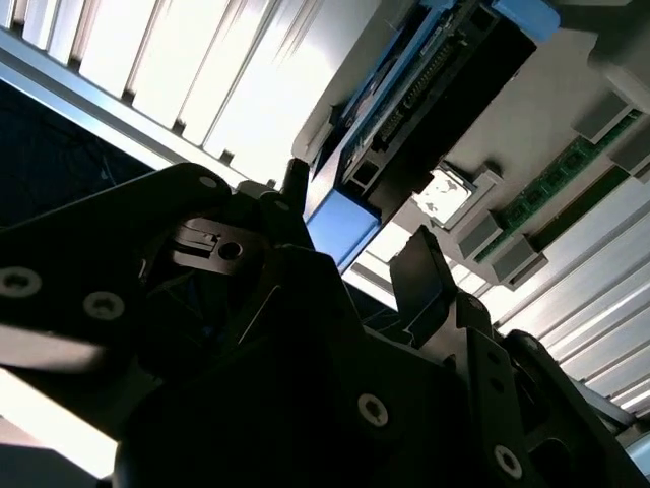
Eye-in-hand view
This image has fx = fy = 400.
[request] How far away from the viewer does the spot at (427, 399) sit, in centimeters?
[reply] 8.1
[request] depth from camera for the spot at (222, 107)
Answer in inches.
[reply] 11.1
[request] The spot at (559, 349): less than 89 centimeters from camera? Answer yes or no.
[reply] yes
